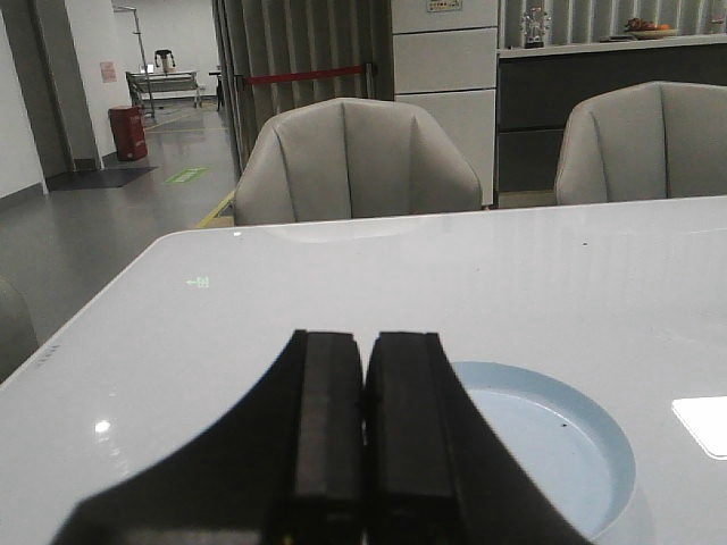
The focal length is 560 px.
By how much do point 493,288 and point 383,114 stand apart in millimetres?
649

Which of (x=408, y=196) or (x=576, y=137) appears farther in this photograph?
(x=408, y=196)

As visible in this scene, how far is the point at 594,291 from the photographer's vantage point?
61.0 cm

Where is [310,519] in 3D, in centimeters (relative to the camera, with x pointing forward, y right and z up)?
(7.2, -0.7, -3.5)

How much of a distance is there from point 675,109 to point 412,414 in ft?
3.870

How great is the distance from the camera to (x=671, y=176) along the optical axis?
1079mm

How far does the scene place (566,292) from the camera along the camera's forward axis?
24.10 inches

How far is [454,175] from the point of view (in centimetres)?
109.7

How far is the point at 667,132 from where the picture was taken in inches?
42.38

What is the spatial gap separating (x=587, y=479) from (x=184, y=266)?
0.601m

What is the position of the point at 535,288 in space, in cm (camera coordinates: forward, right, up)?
(62.5, 19.1, -4.7)

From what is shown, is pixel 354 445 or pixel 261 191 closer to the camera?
pixel 354 445

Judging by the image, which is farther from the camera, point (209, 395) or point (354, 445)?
point (209, 395)

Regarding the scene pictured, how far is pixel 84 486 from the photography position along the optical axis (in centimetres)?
38.1

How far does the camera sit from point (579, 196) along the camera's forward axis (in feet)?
3.310

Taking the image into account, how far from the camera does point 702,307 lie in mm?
552

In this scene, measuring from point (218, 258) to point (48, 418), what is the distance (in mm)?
375

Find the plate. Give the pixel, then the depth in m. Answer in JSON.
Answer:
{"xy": [545, 444], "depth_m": 0.384}
